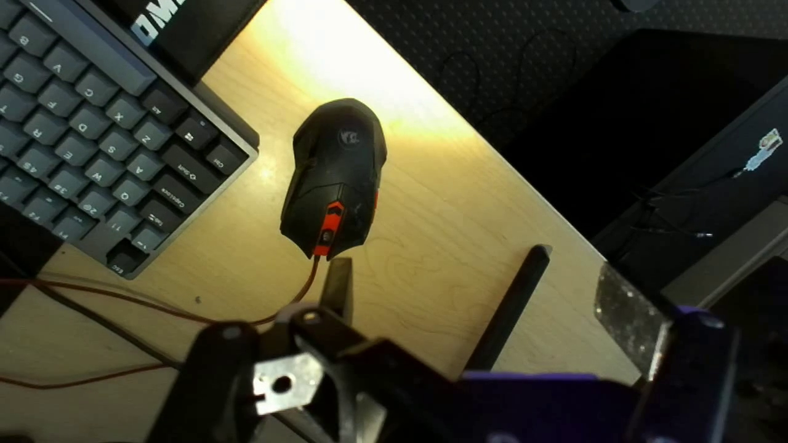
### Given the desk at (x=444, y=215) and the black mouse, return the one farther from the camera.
The desk.

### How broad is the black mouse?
2.5 inches.

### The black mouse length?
4.7 inches.

